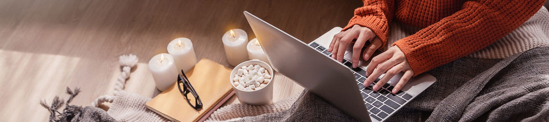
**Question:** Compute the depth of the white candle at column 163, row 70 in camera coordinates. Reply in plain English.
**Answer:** The white candle at column 163, row 70 sits about 1.87 m away.

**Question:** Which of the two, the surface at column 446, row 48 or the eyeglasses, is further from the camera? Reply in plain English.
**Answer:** Farther: the eyeglasses

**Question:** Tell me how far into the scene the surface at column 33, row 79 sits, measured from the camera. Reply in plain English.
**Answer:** The camera is 2.02 m from the surface at column 33, row 79.

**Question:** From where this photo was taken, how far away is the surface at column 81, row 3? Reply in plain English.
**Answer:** Roughly 2.36 m.

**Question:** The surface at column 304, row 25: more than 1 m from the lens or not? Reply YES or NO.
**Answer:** YES

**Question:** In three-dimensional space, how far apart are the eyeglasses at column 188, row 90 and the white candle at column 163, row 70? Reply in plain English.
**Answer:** About 0.09 m, straight-line.

